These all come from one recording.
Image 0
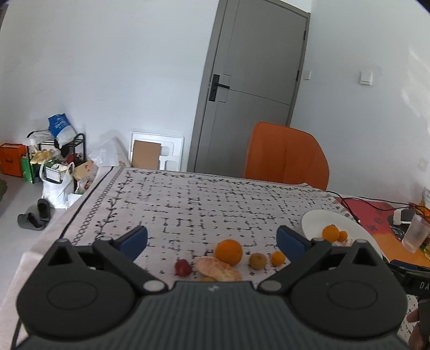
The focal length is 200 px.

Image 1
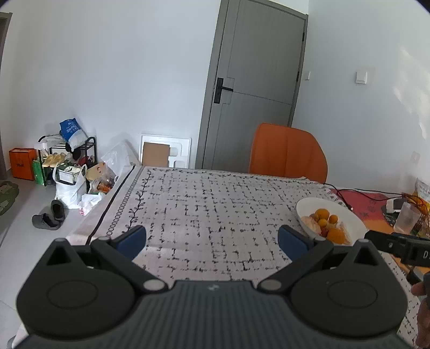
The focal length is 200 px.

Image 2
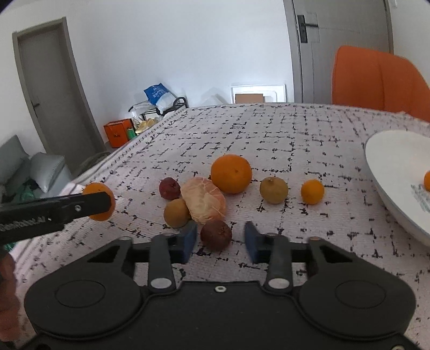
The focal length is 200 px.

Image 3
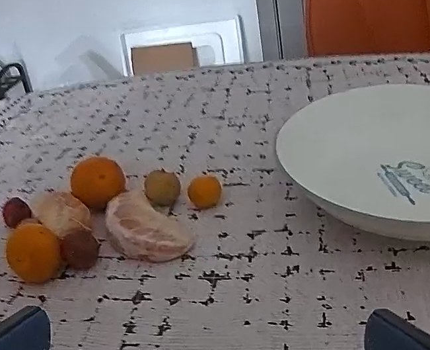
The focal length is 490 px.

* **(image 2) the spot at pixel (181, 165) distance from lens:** 273 mm.
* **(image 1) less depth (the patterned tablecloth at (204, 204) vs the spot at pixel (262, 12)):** The patterned tablecloth at (204, 204).
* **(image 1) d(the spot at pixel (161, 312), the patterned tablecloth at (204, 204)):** 422 mm.
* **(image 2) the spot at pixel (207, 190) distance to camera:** 196 mm.
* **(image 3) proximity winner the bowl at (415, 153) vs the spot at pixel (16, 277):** The spot at pixel (16, 277).
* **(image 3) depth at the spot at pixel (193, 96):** 557 mm.
